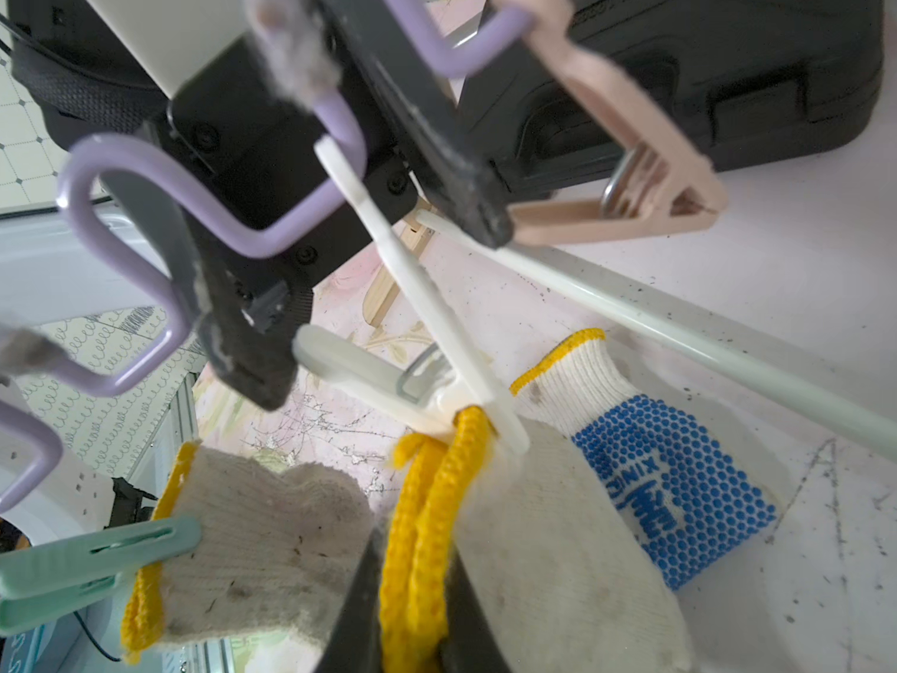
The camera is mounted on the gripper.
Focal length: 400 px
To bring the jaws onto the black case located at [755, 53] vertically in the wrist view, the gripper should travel 0.109 m up.
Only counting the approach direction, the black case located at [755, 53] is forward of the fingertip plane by 0.150 m.
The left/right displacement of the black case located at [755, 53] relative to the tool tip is 0.159 m to the right.
